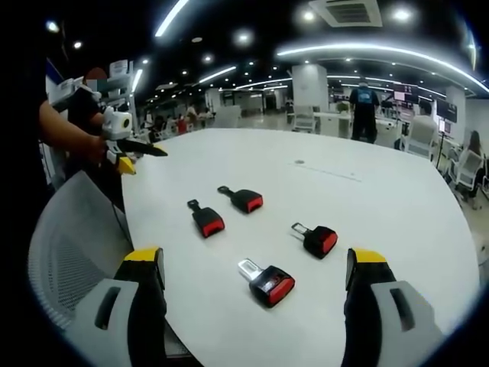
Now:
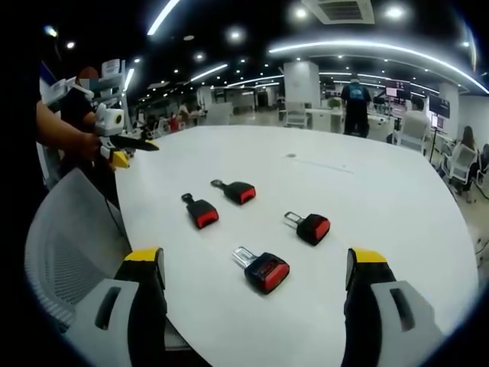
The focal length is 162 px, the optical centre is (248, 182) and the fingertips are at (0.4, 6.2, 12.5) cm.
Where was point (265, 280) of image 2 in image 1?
[270, 294]
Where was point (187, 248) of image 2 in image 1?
[192, 257]
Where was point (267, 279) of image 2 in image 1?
[271, 293]
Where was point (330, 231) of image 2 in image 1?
[337, 244]
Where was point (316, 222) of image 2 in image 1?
[324, 235]
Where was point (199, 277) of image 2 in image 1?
[204, 287]
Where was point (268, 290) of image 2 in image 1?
[272, 303]
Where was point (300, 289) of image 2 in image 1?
[304, 302]
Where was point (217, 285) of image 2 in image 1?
[221, 296]
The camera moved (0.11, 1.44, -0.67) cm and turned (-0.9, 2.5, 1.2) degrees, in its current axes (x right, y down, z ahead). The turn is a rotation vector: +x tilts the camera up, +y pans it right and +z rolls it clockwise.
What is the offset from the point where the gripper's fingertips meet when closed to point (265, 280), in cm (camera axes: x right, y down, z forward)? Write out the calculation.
In image 1: (270, 294)
Lens distortion: too large to triangulate
Depth by eye ≈ 17.8 cm
Right of the camera ≈ 2.1 cm
Down from the camera ≈ 12.4 cm
Offset = (right, down, depth) − fingertips = (2.1, 12.4, 17.8) − (0.4, 6.2, 12.5) = (1.7, 6.2, 5.3) cm
Between the fingers? no
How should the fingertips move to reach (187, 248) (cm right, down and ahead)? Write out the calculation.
In image 1: (192, 257)
Lens distortion: too large to triangulate
Depth by eye ≈ 26.7 cm
Right of the camera ≈ -11.3 cm
Down from the camera ≈ 12.3 cm
Offset = (right, down, depth) − fingertips = (-11.3, 12.3, 26.7) − (0.4, 6.2, 12.5) = (-11.7, 6.1, 14.2) cm
Between the fingers? no
